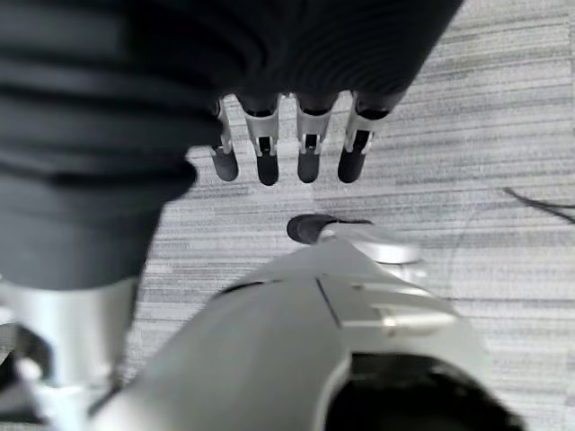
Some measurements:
Query: Estimate the camera's range to point 459,215. Tell me briefly.
Result: About 521 millimeters from the camera.
Query: Estimate the camera's range to point 454,329. Tell me briefly.
Result: About 145 millimeters from the camera.
Query: Estimate the camera's range to point 562,348. Tell me briefly.
Result: About 498 millimeters from the camera.
Query: Estimate the camera's range to point 369,214. Tell me briefly.
Result: About 552 millimeters from the camera.
Query: Estimate the camera's range to point 129,352. Tell me briefly.
Result: About 741 millimeters from the camera.
Query: Estimate the camera's range to point 32,271. Tell me briefly.
Result: About 66 millimeters from the camera.
